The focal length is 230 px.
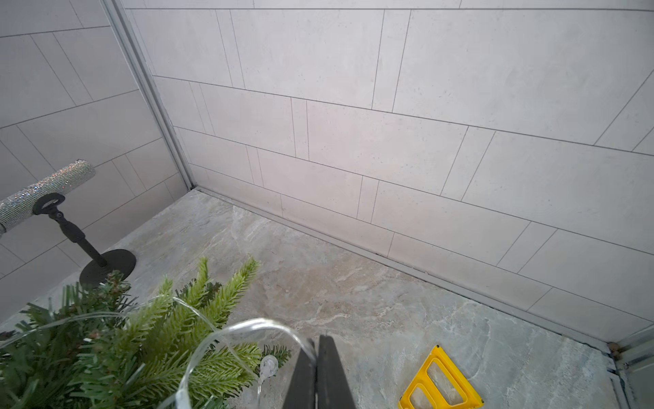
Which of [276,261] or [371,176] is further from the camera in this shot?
[276,261]

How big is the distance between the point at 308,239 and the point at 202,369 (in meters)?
0.475

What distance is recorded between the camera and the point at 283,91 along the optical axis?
0.472 meters

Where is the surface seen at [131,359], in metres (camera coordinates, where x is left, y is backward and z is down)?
(0.139, -0.172, 0.100)

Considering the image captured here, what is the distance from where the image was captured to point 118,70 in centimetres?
59.1

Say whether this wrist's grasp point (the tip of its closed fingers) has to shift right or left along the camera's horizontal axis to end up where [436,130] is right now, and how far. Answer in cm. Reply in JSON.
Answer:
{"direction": "right", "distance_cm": 20.1}

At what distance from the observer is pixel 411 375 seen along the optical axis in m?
0.413

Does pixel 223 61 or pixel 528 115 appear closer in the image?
pixel 528 115

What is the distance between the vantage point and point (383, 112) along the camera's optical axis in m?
0.407

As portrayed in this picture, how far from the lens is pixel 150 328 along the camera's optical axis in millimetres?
180

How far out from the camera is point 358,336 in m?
0.463

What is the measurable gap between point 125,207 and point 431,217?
33.97 inches

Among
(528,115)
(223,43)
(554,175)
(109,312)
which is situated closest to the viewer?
(109,312)

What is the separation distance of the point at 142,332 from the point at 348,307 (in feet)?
1.316

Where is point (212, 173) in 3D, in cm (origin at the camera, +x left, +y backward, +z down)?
(35.1, -76.4, -13.4)

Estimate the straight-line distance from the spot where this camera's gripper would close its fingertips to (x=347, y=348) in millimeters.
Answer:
404

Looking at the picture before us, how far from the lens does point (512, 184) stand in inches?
15.13

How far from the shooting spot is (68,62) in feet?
1.696

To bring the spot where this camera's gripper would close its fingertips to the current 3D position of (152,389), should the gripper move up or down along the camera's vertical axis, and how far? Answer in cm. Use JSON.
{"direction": "down", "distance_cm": 7.0}

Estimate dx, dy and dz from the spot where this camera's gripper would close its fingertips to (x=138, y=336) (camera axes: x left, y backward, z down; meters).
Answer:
(0.138, -0.080, 0.035)

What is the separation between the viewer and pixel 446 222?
0.480 m

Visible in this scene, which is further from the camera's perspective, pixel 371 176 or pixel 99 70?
pixel 99 70

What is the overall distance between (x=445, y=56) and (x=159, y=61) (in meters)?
0.654

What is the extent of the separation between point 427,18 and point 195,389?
1.534 ft

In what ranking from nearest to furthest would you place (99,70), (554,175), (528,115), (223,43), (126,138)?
(528,115)
(554,175)
(223,43)
(99,70)
(126,138)

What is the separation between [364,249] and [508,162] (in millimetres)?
352

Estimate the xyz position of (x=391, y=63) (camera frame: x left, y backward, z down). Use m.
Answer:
(-0.116, -0.358, -0.224)
